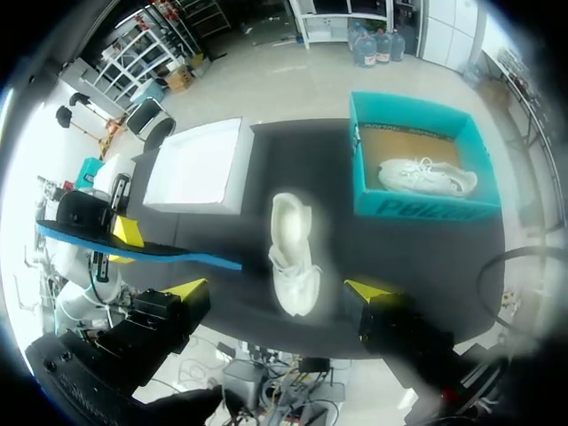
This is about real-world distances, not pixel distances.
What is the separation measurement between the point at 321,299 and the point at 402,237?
261mm

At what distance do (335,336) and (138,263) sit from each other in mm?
802

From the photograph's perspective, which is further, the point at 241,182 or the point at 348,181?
the point at 241,182

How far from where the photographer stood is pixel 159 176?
0.608 m

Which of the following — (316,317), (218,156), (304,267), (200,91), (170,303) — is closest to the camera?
(170,303)

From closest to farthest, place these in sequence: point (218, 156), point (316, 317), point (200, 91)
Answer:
point (316, 317) → point (218, 156) → point (200, 91)

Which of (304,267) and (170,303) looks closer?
(170,303)

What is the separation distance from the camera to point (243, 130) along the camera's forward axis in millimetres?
533

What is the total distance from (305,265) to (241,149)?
37.8 centimetres

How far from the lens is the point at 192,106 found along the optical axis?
82.25 inches

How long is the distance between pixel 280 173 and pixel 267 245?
211 millimetres

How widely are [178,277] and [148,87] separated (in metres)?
3.633

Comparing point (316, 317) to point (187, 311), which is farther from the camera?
point (316, 317)

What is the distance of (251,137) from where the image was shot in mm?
588

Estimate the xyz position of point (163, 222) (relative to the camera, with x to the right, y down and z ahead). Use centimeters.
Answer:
(-44.9, 3.2, 63.5)

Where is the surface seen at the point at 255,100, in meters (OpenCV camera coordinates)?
(-0.252, -1.223, 1.751)

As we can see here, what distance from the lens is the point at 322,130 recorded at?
1.781 feet

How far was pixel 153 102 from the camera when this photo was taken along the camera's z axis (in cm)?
105.4

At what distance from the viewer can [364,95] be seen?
0.370 meters

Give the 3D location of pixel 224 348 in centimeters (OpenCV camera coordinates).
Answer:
(-42.5, 106.7, 116.7)

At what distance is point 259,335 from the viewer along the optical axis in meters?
0.438

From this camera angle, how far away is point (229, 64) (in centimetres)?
221.9

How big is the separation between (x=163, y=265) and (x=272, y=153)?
0.559m
